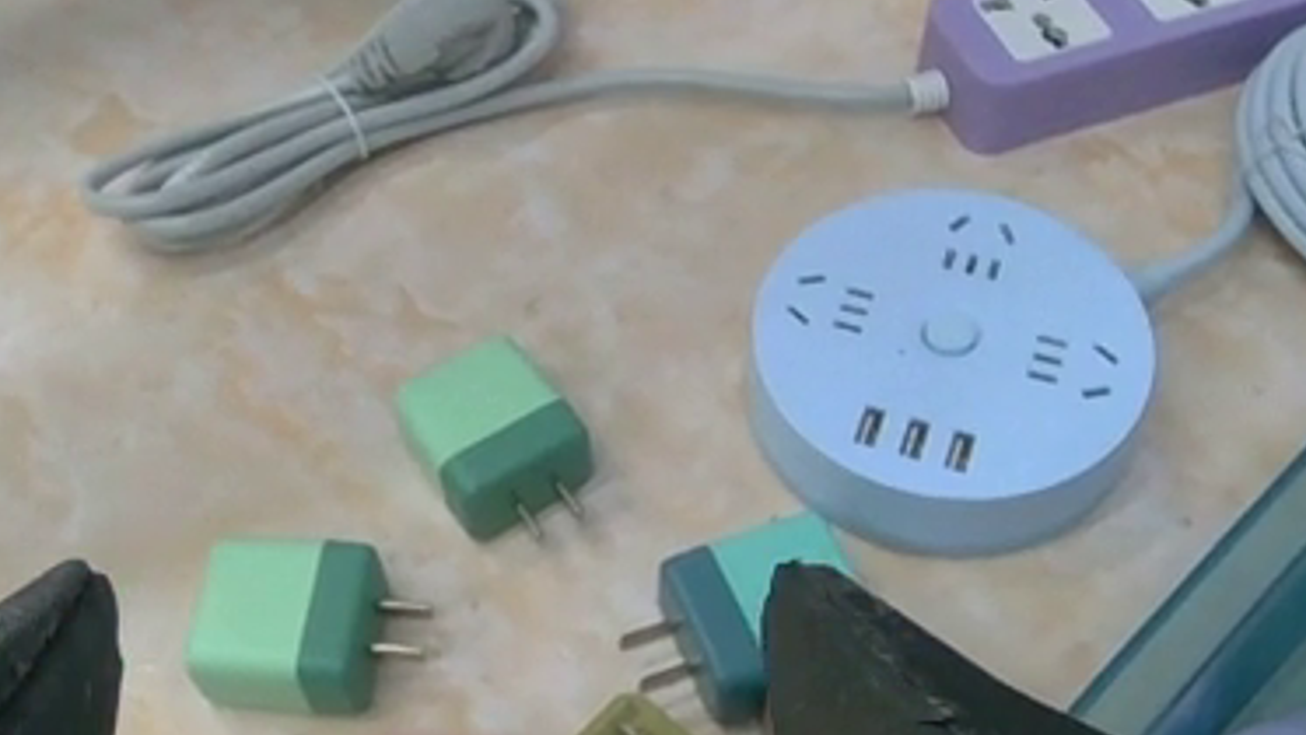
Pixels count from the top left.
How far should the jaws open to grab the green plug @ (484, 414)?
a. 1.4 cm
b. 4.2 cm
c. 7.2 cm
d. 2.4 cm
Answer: b
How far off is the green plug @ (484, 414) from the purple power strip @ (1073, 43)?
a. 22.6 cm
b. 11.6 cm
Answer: a
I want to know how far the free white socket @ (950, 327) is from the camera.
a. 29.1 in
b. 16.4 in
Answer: b
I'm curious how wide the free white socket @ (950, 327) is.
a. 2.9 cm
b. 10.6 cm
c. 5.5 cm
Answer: b
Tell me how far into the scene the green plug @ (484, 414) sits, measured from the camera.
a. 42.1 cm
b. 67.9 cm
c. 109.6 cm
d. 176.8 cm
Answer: a
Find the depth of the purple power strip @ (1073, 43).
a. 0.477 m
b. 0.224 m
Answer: a
